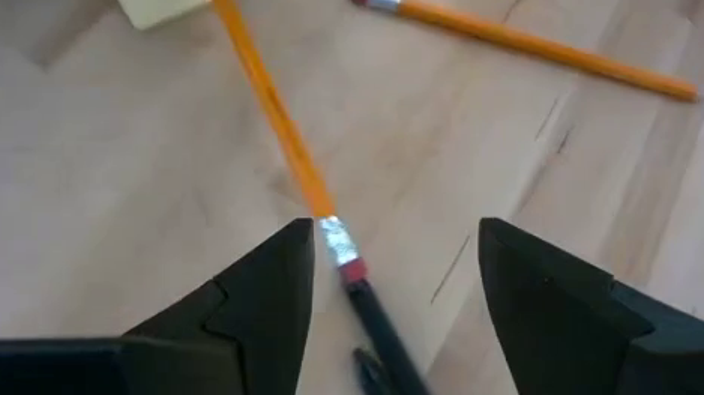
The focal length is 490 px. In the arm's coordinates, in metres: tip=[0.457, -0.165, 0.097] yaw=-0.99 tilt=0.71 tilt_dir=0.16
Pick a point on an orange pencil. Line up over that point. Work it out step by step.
Orange pencil: pixel (245, 59)
Going straight down, the gripper lands at: (312, 262)
Error right in the picture ≈ -0.030 m
Error up in the picture ≈ 0.077 m
Picture right, in the arm's axes = (cos(yaw), sin(yaw)) = (cos(-0.99), sin(-0.99)) = (0.549, -0.836)
Picture up, in the arm's axes = (-sin(yaw), cos(yaw)) = (0.836, 0.549)
Move = error right × picture right + error up × picture up = -0.030 × (0.549, -0.836) + 0.077 × (0.836, 0.549) = (0.048, 0.067) m
Target = tip + move = (0.457, -0.165) + (0.048, 0.067) = (0.505, -0.098) m
Length of the move = √(0.048² + 0.067²) = 0.082 m
Lined up to begin with (within 0.02 m)? 0.082 ≥ 0.02, so no
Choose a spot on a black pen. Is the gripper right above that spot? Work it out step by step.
Black pen: pixel (386, 346)
Going straight down, the gripper lands at: (312, 262)
Error right in the picture ≈ 0.026 m
Error up in the picture ≈ -0.030 m
Picture right, in the arm's axes = (cos(yaw), sin(yaw)) = (cos(-0.99), sin(-0.99)) = (0.549, -0.836)
Picture up, in the arm's axes = (-sin(yaw), cos(yaw)) = (0.836, 0.549)
Move = error right × picture right + error up × picture up = 0.026 × (0.549, -0.836) + (-0.030) × (0.836, 0.549) = (-0.011, -0.038) m
Target = tip + move = (0.457, -0.165) + (-0.011, -0.038) = (0.446, -0.203) m
Length of the move = √((-0.011)² + (-0.038)²) = 0.040 m
Lined up (within 0.02 m)? 0.040 ≥ 0.02, so no
